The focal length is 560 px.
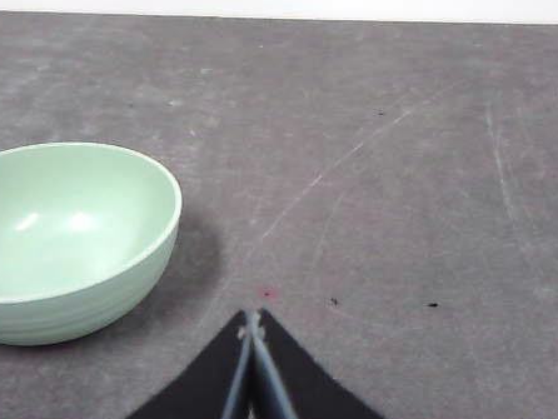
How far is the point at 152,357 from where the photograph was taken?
0.875 ft

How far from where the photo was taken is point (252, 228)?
35.7cm

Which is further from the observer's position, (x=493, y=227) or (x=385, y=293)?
(x=493, y=227)

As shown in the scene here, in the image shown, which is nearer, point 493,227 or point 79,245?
point 79,245

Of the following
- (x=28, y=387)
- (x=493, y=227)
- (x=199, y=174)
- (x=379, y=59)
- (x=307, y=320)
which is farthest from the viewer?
(x=379, y=59)

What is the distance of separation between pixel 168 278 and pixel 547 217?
0.818ft

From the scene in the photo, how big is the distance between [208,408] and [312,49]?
0.59 meters

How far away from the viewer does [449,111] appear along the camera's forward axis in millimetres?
512

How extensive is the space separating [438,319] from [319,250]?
0.08 metres

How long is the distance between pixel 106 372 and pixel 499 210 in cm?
27.0

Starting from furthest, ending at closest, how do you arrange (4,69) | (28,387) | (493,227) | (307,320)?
(4,69)
(493,227)
(307,320)
(28,387)

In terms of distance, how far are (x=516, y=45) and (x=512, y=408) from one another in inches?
20.72

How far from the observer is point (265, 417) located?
10.6 cm

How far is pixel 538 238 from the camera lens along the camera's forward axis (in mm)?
360

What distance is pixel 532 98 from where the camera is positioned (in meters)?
0.54

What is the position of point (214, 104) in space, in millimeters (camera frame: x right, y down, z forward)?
(-58, -95, 510)

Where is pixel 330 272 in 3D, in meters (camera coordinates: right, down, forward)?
(0.030, 0.036, 0.326)

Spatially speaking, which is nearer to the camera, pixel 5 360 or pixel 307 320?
pixel 5 360

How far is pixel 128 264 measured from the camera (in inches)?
9.52

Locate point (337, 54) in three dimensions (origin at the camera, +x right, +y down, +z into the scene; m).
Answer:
(0.063, -0.170, 0.624)

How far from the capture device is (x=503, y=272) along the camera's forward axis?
332 millimetres

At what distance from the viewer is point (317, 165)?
425mm

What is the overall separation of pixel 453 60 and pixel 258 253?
1.292 feet
